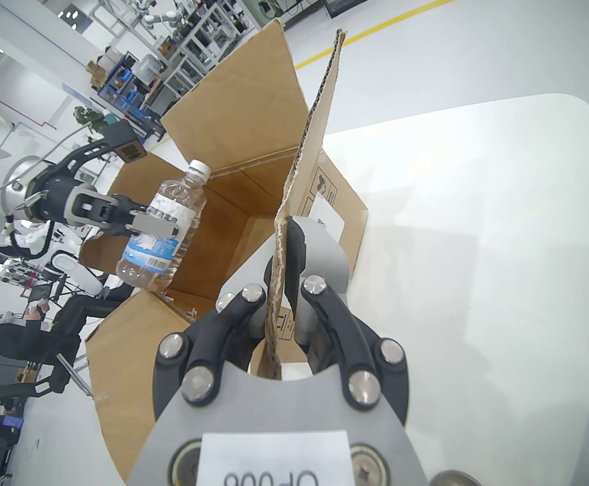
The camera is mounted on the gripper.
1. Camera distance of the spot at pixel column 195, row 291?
around 42.3cm
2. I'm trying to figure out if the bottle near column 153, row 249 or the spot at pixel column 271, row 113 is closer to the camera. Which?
the spot at pixel column 271, row 113
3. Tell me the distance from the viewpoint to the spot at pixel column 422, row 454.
around 20.1cm
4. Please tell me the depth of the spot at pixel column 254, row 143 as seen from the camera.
around 27.7cm
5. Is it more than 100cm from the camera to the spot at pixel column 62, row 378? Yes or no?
yes
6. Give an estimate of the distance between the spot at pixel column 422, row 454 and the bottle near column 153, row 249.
around 37.2cm
